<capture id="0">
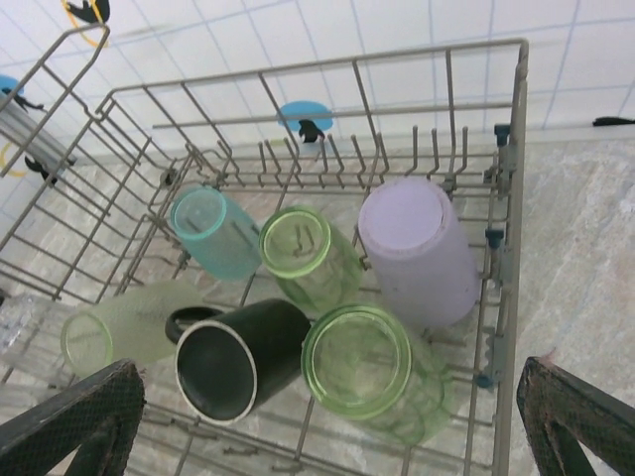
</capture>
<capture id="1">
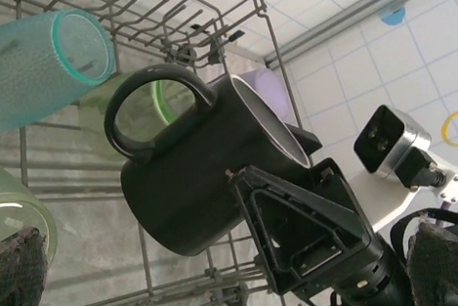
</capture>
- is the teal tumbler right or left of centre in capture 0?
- Left
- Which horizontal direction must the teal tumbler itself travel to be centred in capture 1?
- Right
